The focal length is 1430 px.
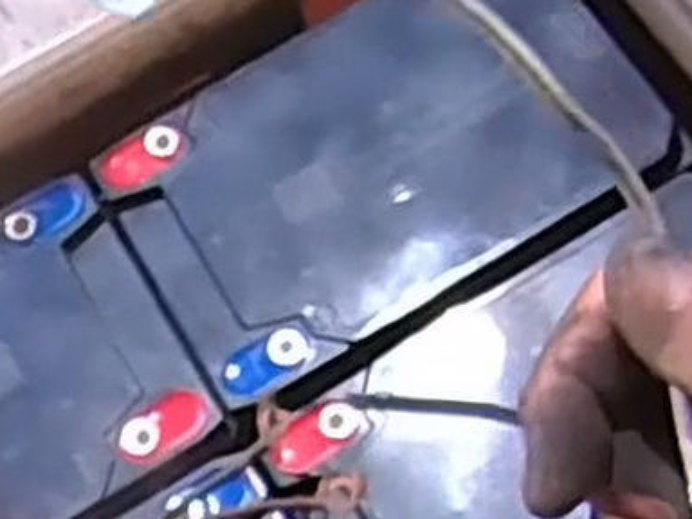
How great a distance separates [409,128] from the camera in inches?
16.01

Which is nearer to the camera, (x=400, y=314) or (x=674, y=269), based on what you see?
(x=674, y=269)

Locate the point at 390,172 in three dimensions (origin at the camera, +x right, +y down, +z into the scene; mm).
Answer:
(12, -24, 402)

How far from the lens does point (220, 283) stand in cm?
39.8

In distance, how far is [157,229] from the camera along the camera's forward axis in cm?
41.0

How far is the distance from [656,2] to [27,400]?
0.207 m

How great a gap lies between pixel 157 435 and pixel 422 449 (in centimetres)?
7.1

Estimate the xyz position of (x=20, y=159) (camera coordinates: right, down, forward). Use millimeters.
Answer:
(-92, -28, 413)

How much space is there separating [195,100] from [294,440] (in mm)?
110

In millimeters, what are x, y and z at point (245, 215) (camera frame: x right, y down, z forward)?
(-28, -12, 405)

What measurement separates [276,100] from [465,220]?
69 millimetres

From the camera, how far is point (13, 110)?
1.346 feet

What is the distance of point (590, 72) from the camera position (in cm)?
40.6

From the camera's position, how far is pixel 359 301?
0.386 metres

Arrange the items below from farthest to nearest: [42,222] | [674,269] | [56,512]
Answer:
[42,222] > [56,512] > [674,269]

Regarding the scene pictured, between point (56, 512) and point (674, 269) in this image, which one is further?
point (56, 512)

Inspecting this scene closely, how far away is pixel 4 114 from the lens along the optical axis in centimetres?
41.0

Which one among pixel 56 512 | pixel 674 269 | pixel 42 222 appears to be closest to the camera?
pixel 674 269

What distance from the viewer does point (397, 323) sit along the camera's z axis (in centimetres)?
38.0

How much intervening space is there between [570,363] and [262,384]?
124 millimetres

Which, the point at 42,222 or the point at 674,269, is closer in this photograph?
the point at 674,269

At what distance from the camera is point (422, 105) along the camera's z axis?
0.409 meters

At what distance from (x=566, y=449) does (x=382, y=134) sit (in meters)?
0.154
